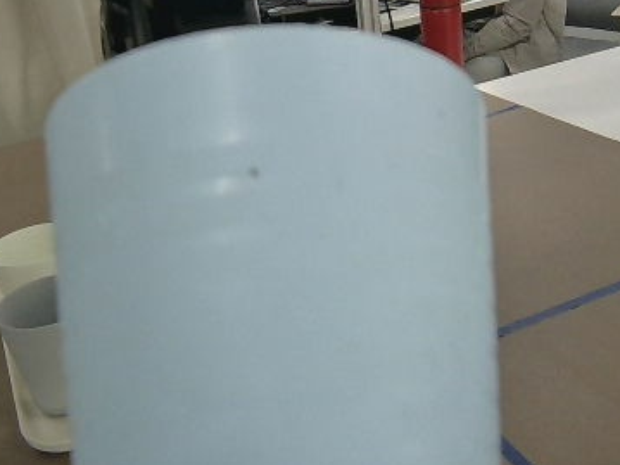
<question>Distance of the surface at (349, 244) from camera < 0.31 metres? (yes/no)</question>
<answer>Yes.</answer>
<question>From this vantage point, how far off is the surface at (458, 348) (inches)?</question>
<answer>Roughly 5.6 inches.</answer>
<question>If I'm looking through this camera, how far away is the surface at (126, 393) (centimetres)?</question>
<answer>13.5 centimetres from the camera.</answer>
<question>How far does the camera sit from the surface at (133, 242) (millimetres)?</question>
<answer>Around 132 millimetres.</answer>
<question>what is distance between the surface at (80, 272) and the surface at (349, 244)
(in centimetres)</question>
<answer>Somewhere around 4.9 centimetres.</answer>
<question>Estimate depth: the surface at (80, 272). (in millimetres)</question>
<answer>142 millimetres from the camera.</answer>
